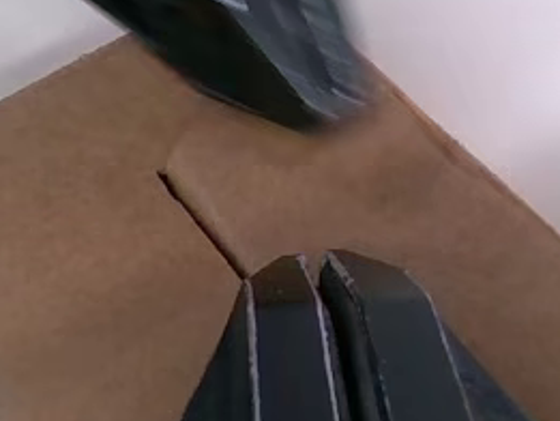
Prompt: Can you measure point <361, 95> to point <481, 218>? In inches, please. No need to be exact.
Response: About 1 in

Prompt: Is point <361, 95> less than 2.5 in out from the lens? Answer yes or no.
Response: No

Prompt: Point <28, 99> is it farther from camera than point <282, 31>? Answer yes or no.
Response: Yes

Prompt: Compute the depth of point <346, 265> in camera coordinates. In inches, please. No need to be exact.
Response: About 4 in

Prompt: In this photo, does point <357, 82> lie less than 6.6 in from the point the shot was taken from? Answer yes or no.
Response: Yes

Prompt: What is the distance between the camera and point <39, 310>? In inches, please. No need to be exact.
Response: About 4 in

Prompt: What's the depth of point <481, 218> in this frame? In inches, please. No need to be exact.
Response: About 4 in

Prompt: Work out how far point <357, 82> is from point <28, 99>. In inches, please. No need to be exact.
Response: About 2 in

